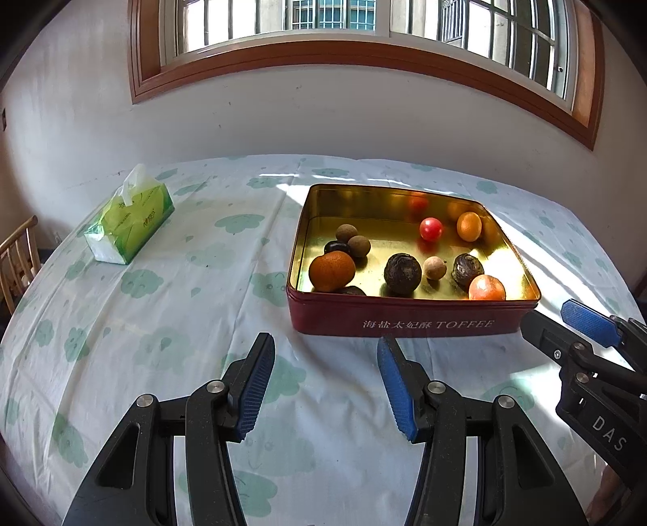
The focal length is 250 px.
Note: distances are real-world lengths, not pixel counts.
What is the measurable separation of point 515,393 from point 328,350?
0.579ft

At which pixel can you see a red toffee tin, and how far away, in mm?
(409,322), 184 mm

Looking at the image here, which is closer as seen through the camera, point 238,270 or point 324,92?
point 238,270

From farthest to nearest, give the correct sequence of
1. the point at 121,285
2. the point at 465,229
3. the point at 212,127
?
1. the point at 212,127
2. the point at 465,229
3. the point at 121,285

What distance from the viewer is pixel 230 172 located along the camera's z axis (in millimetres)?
445

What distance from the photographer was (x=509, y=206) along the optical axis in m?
0.39

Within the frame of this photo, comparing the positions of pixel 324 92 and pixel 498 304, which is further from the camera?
pixel 324 92

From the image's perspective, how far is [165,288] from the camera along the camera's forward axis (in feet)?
0.77

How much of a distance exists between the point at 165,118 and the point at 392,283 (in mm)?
804

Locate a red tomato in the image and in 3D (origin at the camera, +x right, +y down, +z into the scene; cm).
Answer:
(431, 229), at (12.8, -5.4, 27.8)

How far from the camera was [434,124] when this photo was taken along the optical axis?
1.670 feet

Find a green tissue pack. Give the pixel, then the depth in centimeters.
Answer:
(130,221), 25.5 centimeters

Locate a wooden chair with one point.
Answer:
(18, 255)

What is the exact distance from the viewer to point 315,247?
281 mm

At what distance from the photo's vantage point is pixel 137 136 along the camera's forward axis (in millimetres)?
570

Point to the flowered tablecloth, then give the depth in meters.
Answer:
(162, 324), 0.201 meters

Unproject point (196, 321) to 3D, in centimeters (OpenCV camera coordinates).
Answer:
(-11.9, 4.4, 20.7)

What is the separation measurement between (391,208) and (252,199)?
0.686ft

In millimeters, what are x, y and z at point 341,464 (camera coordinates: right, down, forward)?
(11, 126, 129)

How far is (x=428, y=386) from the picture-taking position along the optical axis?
0.07 meters

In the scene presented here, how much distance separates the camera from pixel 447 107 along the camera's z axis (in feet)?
1.54

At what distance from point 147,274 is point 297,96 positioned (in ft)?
1.76
